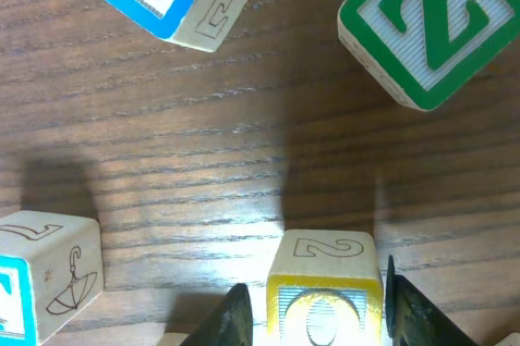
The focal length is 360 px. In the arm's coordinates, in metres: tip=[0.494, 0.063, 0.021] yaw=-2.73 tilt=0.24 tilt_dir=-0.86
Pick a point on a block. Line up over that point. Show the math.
Block: pixel (35, 280)
Going straight down, the gripper lands at: (310, 310)
Offset right in the picture ≈ -0.077 m
Offset up in the picture ≈ 0.007 m
Picture right, in the arm's axes = (cos(yaw), sin(yaw)) = (cos(-2.73), sin(-2.73)) = (-0.916, -0.400)
Picture up, in the arm's axes = (-sin(yaw), cos(yaw)) = (0.400, -0.916)
Move = offset right × picture right + offset up × picture up = -0.077 × (-0.916, -0.400) + 0.007 × (0.400, -0.916) = (0.073, 0.024) m
Target = tip + move = (0.494, 0.063) + (0.073, 0.024) = (0.567, 0.087) m
Distance to move = √(0.073² + 0.024²) = 0.077 m
Lined up already (within 0.02 m)? 0.077 ≥ 0.02, so no
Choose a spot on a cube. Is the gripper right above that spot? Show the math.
Cube: pixel (323, 281)
Going straight down, the gripper lands at: (310, 310)
Offset right in the picture ≈ 0.004 m
Offset up in the picture ≈ 0.011 m
Picture right, in the arm's axes = (cos(yaw), sin(yaw)) = (cos(-2.73), sin(-2.73)) = (-0.916, -0.400)
Picture up, in the arm's axes = (-sin(yaw), cos(yaw)) = (0.400, -0.916)
Move = offset right × picture right + offset up × picture up = 0.004 × (-0.916, -0.400) + 0.011 × (0.400, -0.916) = (0.001, -0.012) m
Target = tip + move = (0.494, 0.063) + (0.001, -0.012) = (0.495, 0.051) m
Distance to move = √(0.001² + (-0.012)²) = 0.012 m
Lined up (within 0.02 m)? 0.012 < 0.02, so yes
